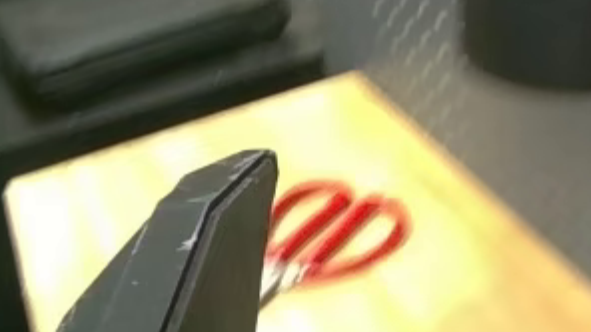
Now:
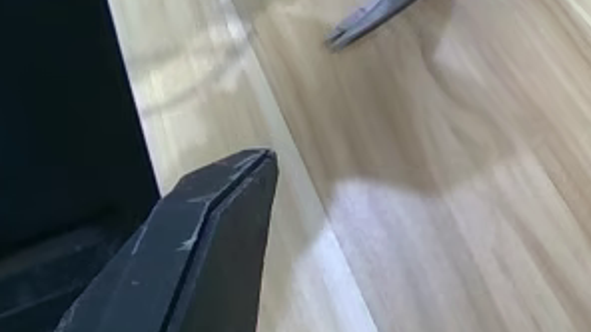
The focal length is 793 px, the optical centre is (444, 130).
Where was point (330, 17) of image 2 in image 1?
hidden
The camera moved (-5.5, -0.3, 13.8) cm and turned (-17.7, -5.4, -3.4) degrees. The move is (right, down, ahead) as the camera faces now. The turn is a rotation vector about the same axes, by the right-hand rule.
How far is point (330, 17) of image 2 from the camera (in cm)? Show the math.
Match in image 1: hidden, so can't triangulate
Depth by eye ≈ 35.0 cm
